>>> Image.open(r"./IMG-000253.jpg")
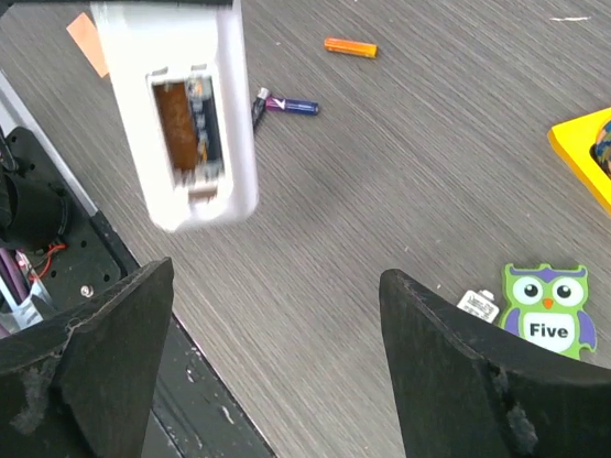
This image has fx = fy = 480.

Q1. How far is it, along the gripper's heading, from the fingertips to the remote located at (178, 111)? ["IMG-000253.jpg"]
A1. roughly 6.6 centimetres

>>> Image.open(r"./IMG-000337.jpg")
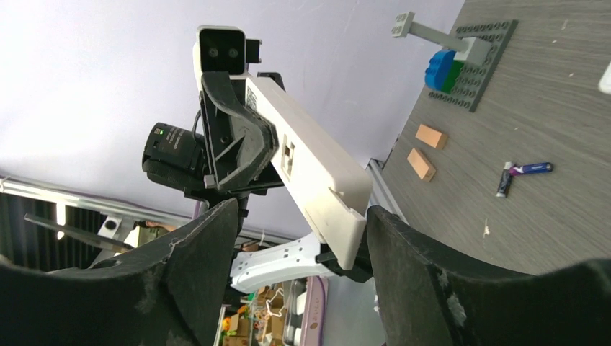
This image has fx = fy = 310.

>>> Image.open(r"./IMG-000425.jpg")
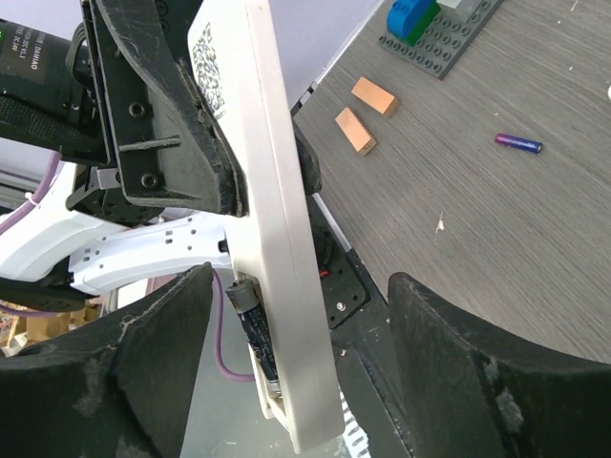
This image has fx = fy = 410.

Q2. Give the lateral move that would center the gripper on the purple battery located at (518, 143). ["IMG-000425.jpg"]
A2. 20.5 centimetres right

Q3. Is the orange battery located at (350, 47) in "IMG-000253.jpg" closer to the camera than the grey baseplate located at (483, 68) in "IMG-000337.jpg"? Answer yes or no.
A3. yes

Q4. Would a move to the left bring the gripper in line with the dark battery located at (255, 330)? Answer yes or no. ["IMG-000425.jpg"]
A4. yes

